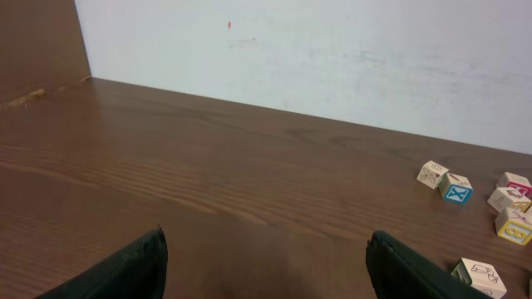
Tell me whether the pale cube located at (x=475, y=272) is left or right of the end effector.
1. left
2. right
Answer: 2. right
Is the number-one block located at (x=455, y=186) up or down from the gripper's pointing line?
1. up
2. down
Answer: 2. down
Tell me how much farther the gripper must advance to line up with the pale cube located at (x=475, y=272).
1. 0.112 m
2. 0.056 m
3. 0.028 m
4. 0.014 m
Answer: 1. 0.112 m
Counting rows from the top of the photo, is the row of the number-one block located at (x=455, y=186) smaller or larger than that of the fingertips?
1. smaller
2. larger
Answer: 1. smaller
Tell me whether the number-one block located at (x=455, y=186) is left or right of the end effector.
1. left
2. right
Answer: 2. right
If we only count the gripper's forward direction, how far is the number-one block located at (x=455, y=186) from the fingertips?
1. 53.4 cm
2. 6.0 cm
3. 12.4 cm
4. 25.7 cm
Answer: 4. 25.7 cm
